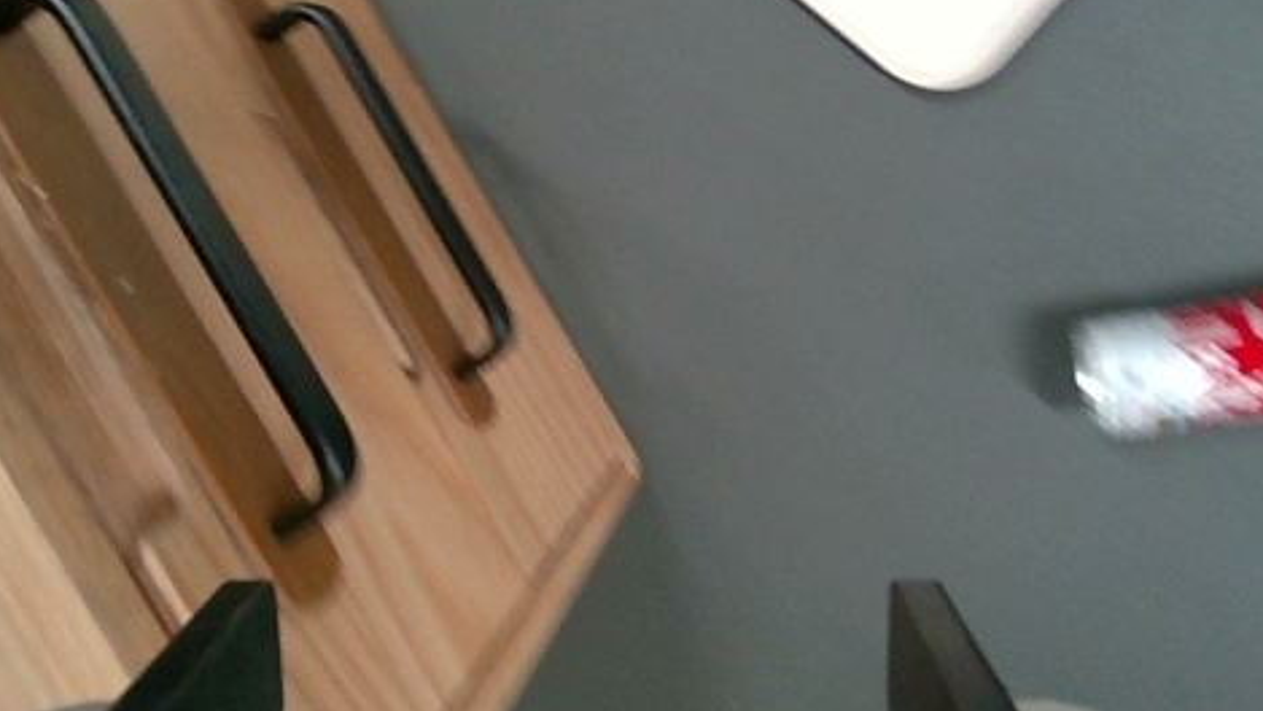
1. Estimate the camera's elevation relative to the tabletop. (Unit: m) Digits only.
0.519
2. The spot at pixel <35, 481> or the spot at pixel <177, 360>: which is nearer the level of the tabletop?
spot at pixel <177, 360>
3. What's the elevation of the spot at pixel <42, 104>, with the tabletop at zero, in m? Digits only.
0.275
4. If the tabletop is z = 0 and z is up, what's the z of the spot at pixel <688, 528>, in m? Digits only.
0.000
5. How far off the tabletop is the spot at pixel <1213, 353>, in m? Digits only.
0.045
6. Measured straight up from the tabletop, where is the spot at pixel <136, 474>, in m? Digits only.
0.310
